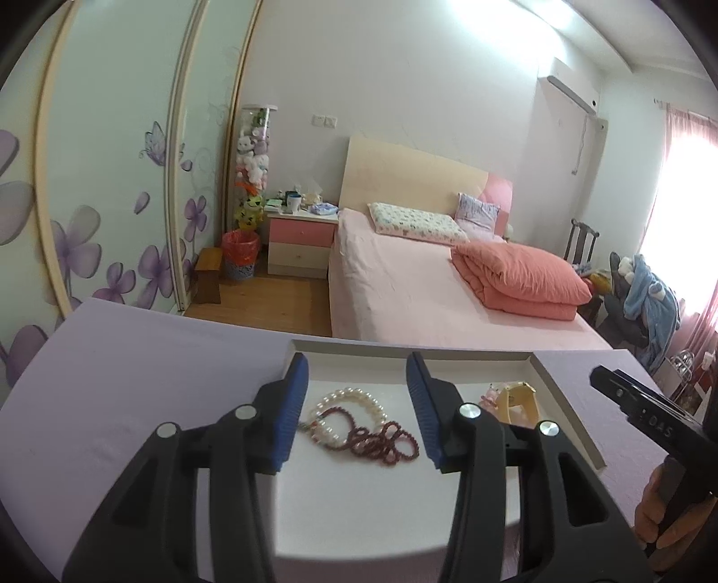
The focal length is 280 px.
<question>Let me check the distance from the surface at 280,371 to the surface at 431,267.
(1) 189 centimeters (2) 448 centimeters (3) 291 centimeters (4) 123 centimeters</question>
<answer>4</answer>
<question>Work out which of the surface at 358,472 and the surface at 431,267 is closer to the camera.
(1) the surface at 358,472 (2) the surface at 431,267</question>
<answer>1</answer>
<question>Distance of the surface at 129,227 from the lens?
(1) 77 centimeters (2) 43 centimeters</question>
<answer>1</answer>
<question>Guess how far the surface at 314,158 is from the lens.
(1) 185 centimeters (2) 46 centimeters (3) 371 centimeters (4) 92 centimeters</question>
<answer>1</answer>
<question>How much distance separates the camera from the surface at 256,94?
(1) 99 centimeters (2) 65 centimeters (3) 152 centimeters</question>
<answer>3</answer>
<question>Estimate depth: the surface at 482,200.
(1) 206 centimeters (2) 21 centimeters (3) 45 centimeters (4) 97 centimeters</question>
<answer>1</answer>
